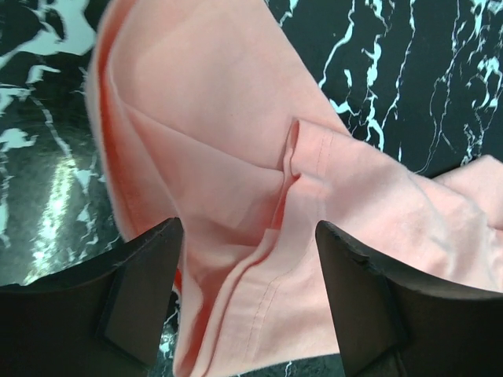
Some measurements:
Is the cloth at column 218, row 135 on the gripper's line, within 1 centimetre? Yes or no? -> no
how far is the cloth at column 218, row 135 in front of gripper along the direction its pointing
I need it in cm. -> 5.7
